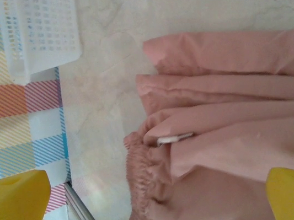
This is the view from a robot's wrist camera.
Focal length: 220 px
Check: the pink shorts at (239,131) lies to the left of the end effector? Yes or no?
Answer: no
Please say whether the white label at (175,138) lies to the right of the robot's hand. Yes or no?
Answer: yes
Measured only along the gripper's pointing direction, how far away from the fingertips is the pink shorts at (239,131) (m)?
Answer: 0.047 m
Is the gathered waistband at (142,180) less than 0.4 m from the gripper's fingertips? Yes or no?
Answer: yes
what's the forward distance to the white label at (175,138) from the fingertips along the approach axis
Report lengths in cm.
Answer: 8.6 cm
